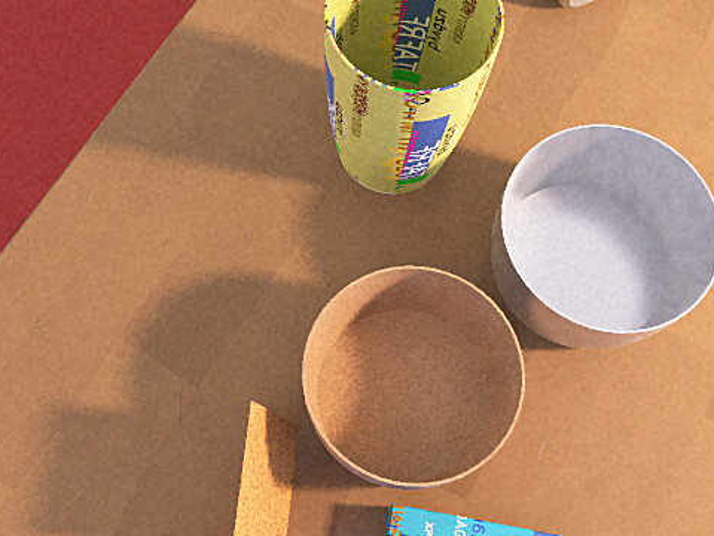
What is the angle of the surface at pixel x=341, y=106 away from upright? 3°
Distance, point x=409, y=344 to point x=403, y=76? 158 millimeters
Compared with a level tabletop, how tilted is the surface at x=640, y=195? 77°
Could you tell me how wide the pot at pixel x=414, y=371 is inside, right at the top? 105 millimeters
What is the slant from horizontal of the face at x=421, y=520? 0°
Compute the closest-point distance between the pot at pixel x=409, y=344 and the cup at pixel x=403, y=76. 57 millimeters
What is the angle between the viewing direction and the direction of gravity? 19°
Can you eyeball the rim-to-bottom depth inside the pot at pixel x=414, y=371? 53 millimeters
